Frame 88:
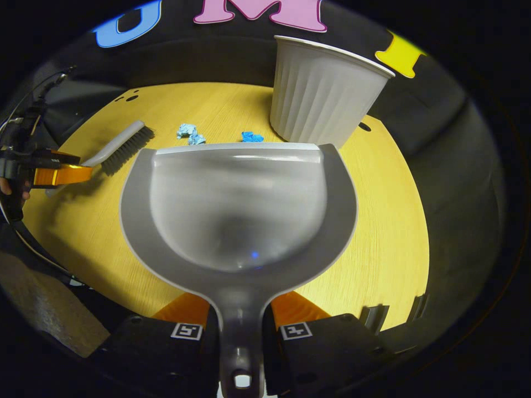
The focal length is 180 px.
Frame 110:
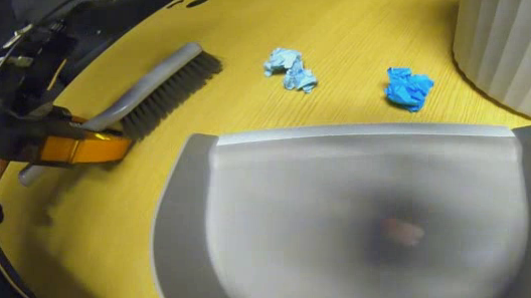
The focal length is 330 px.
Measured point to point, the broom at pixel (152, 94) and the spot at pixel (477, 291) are 38 centimetres apart.
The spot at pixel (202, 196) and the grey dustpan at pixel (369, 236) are 9 centimetres apart.
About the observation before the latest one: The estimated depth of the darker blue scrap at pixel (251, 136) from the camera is 31 centimetres.
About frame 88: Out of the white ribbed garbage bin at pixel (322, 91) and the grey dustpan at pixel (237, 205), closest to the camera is the grey dustpan.
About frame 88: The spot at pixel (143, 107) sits 40 centimetres from the camera.
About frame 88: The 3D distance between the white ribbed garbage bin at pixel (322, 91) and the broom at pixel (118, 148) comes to 39 centimetres.
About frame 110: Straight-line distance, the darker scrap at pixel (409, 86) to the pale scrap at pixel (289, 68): 13 centimetres.
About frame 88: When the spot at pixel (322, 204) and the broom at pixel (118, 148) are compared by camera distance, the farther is the broom at pixel (118, 148).
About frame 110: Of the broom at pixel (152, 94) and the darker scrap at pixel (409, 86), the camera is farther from the broom.
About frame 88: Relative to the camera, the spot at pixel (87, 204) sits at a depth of 22 centimetres.
